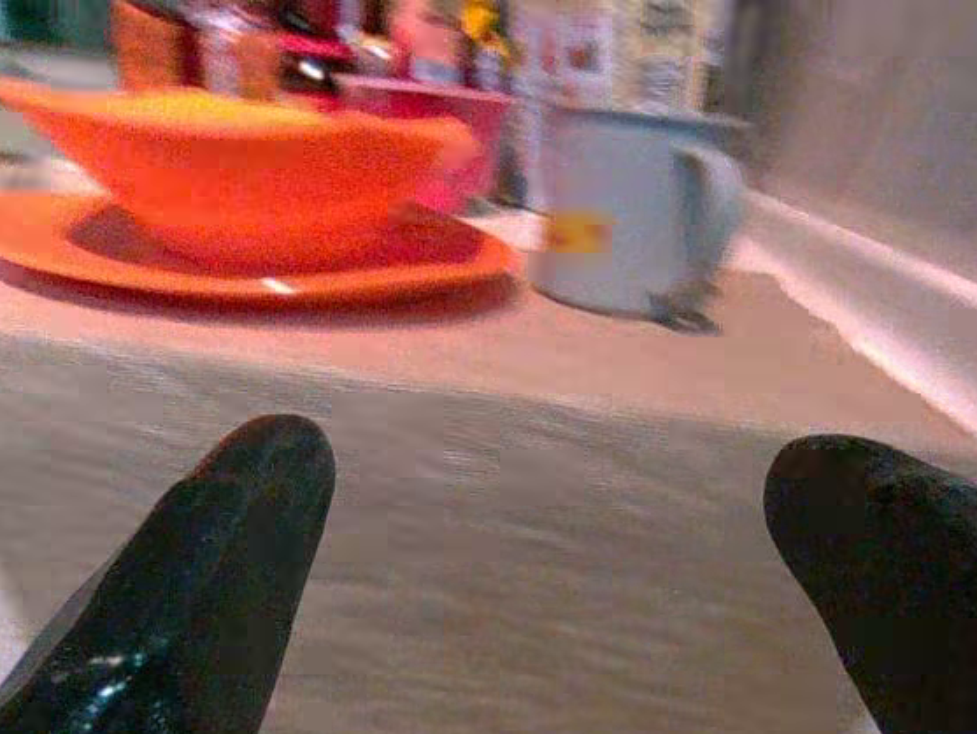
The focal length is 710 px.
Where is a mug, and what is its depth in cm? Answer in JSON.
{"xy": [642, 188], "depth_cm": 26.7}
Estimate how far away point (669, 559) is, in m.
0.22
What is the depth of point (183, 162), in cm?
22.9
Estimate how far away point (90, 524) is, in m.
0.24
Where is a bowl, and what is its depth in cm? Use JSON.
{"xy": [244, 185], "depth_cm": 23.9}
